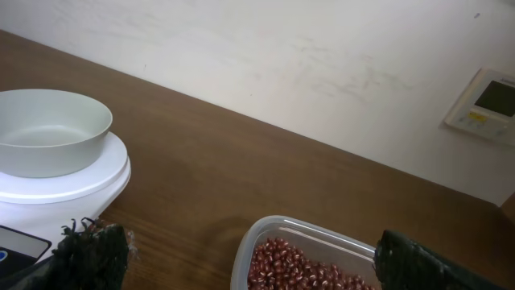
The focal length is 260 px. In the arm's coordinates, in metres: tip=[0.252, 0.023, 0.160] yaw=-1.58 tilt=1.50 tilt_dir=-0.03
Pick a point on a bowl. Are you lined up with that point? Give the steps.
Bowl: at (48, 132)
Going straight down, the gripper lands: below the picture
Offset right in the picture: about -0.220 m
Offset up in the picture: about 0.208 m
Picture right, in the arm's axes = (cos(yaw), sin(yaw)) = (cos(-1.58), sin(-1.58)) = (-0.009, -1.000)
Picture up, in the arm's axes = (-sin(yaw), cos(yaw)) = (1.000, -0.009)
Move = offset right * picture right + offset up * picture up = -0.220 * (-0.009, -1.000) + 0.208 * (1.000, -0.009) = (0.210, 0.218) m
New position = tip + move = (0.252, 0.023) + (0.210, 0.218) = (0.462, 0.241) m
Length of the move = sqrt(0.210^2 + 0.218^2) = 0.303 m
Lined up (within 0.02 m)? 0.303 >= 0.02, so no
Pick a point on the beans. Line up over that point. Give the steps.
Beans: at (298, 270)
Going straight down, the gripper lands: below the picture
Offset right in the picture: about 0.076 m
Offset up in the picture: about 0.088 m
Picture right, in the arm's axes = (cos(yaw), sin(yaw)) = (cos(-1.58), sin(-1.58)) = (-0.009, -1.000)
Picture up, in the arm's axes = (-sin(yaw), cos(yaw)) = (1.000, -0.009)
Move = offset right * picture right + offset up * picture up = 0.076 * (-0.009, -1.000) + 0.088 * (1.000, -0.009) = (0.087, -0.077) m
New position = tip + move = (0.252, 0.023) + (0.087, -0.077) = (0.339, -0.054) m
Length of the move = sqrt(0.087^2 + (-0.077)^2) = 0.116 m
Lined up to begin with (within 0.02 m)? 0.116 >= 0.02, so no
